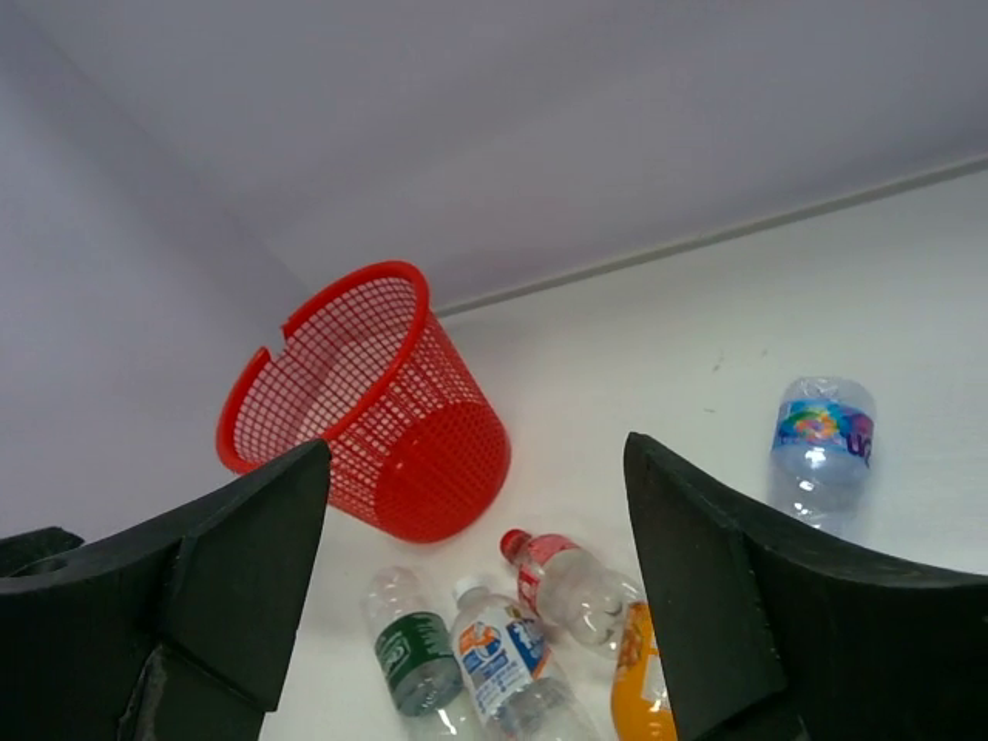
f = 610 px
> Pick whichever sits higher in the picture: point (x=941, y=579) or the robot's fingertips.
the robot's fingertips
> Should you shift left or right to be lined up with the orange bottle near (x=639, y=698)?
right
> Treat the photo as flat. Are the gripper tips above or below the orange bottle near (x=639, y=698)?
above
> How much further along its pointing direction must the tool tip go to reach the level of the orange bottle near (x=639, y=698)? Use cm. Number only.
0.6
